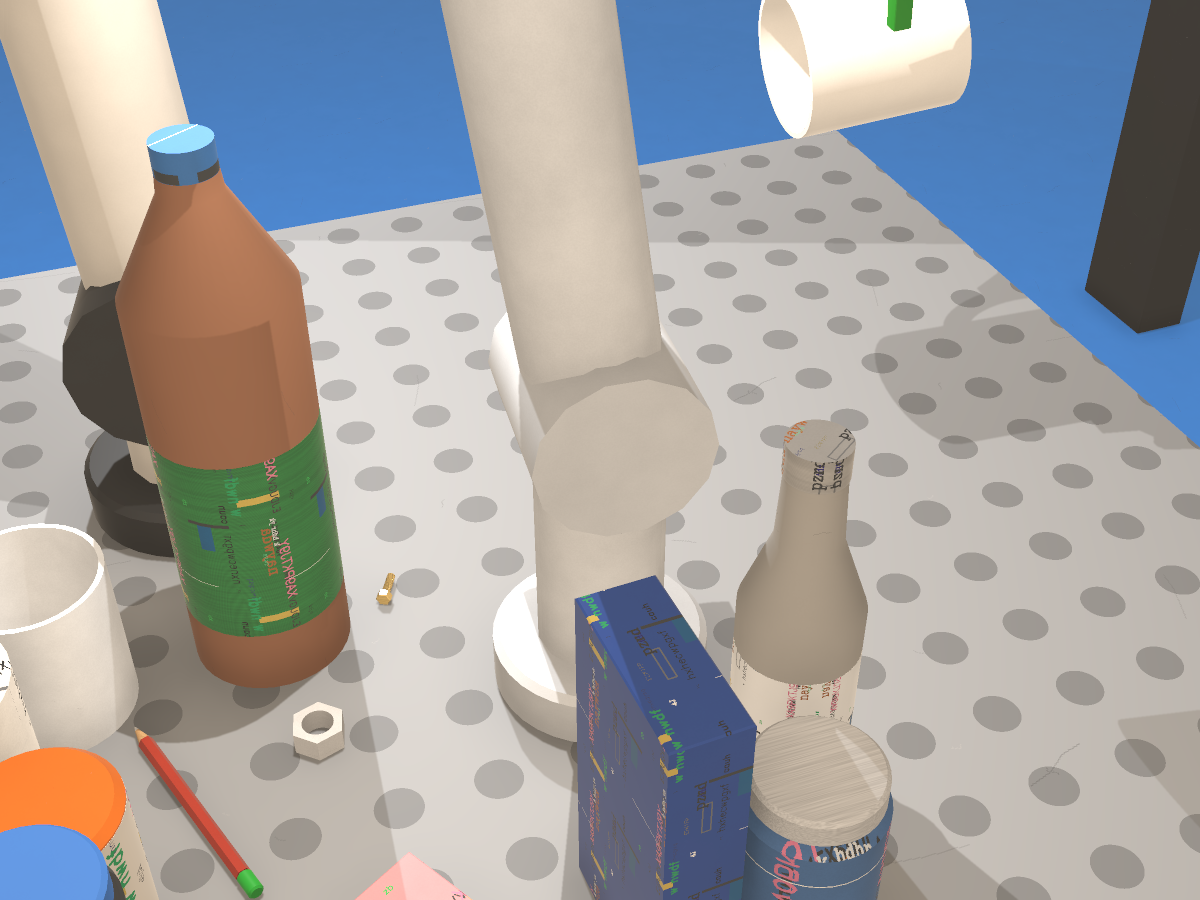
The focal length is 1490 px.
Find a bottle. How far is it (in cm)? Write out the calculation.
Location: (803, 590)
Endpoints: (745, 575), (861, 584)
Span in pixels = sqrt((861 - 745)**2 + (584 - 575)**2) = 116 px
True span ~ 5.2 cm
Depth = focal length * true span / span in pixels = 1490 * 5.2 / 116 = 66.8 cm
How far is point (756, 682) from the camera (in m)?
0.683
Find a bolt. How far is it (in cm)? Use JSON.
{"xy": [385, 592], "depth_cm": 87.7}
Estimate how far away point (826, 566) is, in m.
0.648
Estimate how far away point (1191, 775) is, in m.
0.778
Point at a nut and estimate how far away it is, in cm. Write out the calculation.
Location: (315, 721)
Endpoints: (319, 702), (319, 759)
Span in pixels = 759 - 702 = 57 px
True span ~ 3.1 cm
Depth = focal length * true span / span in pixels = 1490 * 3.1 / 57 = 81.0 cm
